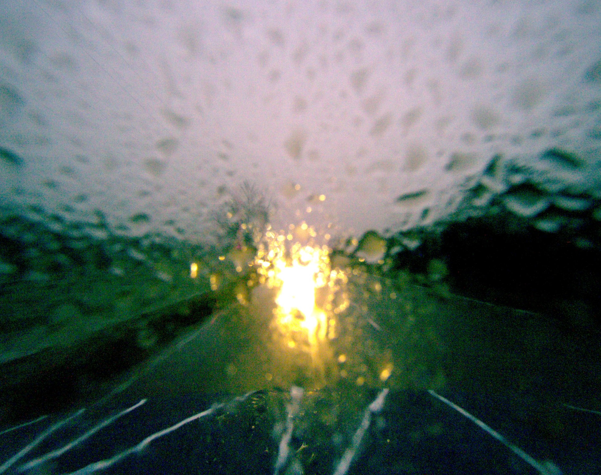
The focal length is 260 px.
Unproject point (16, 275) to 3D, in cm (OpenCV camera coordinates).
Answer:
(-7901, 1068, 7088)

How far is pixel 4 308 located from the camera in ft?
91.3

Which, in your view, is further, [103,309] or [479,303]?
[103,309]

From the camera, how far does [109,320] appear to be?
20642 millimetres

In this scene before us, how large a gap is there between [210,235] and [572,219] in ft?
99.5

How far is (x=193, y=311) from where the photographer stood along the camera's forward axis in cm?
780

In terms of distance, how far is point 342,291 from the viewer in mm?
11880

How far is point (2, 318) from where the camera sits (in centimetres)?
2305

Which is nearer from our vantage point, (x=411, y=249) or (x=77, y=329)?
(x=77, y=329)

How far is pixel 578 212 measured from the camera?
1069 cm

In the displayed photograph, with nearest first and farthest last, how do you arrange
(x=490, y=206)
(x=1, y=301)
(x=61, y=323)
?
(x=490, y=206) → (x=61, y=323) → (x=1, y=301)

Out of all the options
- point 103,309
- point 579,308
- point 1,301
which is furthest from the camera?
point 1,301

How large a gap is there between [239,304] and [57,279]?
258 feet

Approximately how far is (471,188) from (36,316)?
3756cm

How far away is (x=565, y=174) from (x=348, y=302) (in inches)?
402

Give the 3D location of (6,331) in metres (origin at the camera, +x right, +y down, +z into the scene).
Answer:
(-21.70, 6.95, 18.46)

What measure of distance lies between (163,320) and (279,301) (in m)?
4.03

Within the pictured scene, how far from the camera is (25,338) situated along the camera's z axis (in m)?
16.0

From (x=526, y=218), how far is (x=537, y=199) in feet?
3.06

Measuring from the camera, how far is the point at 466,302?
8.43 metres

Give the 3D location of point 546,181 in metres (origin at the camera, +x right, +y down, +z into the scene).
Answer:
(13.14, -2.95, 14.23)

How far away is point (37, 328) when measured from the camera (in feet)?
61.6

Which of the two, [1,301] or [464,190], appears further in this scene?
[1,301]
